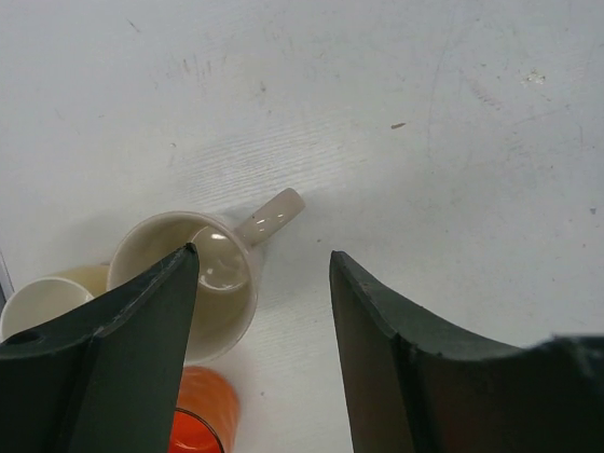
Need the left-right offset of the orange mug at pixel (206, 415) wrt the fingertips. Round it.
left: 5 centimetres
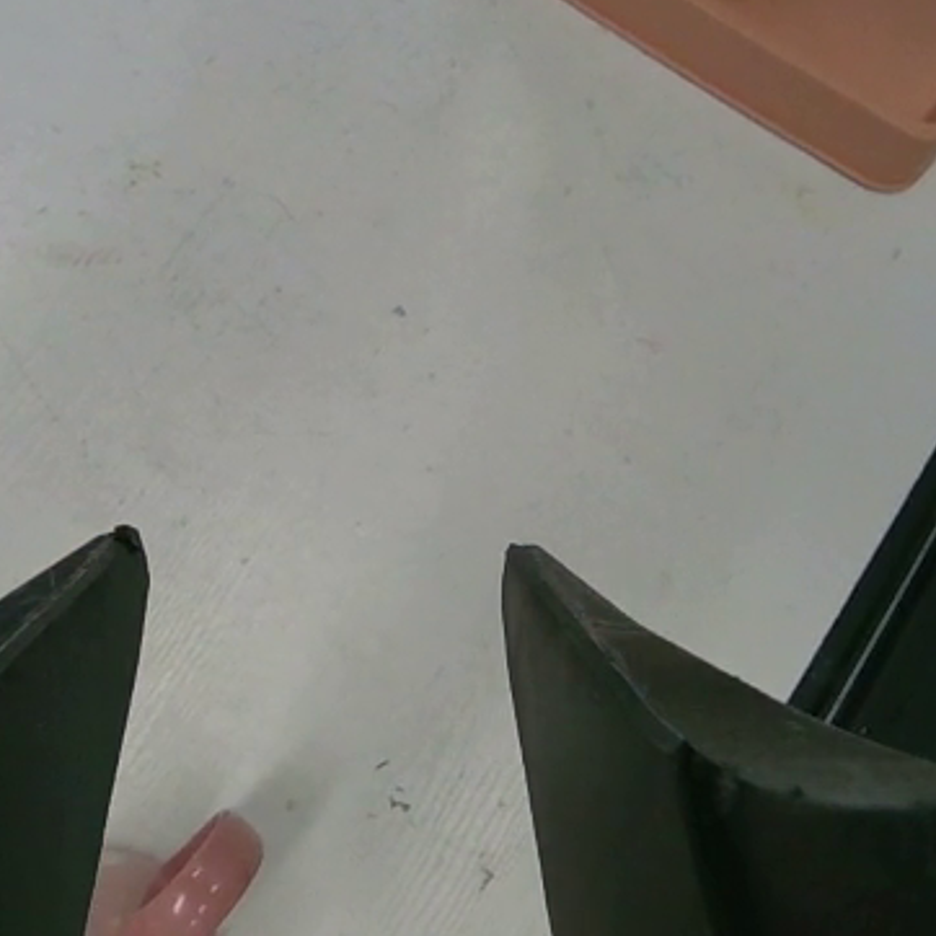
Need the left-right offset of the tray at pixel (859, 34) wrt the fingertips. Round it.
right: 23 centimetres
